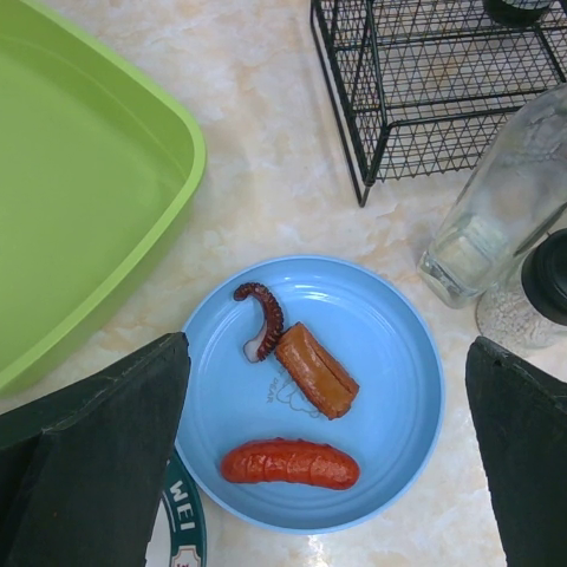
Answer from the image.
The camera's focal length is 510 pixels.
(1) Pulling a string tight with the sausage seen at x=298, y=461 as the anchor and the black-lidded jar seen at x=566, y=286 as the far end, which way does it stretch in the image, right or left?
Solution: right
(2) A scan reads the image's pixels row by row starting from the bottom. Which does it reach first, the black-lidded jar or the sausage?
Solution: the sausage
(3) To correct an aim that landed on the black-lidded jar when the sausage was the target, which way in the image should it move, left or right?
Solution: left
